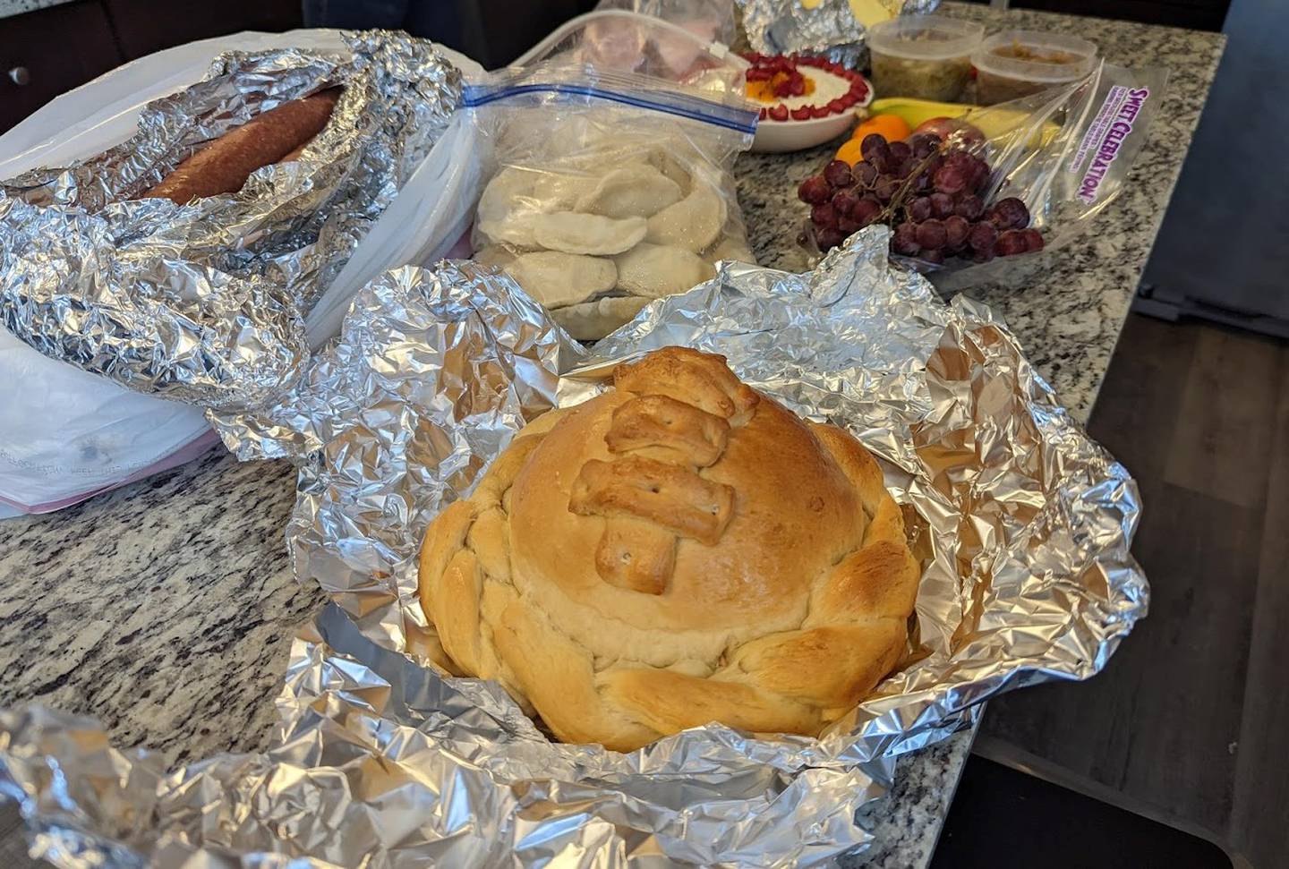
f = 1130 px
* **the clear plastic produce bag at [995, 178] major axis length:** 28.1 centimeters
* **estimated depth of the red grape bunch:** 79.0 centimeters
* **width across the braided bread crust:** 23.9 centimeters
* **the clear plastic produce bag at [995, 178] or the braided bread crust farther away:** the clear plastic produce bag
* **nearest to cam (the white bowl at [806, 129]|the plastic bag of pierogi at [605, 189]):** the plastic bag of pierogi
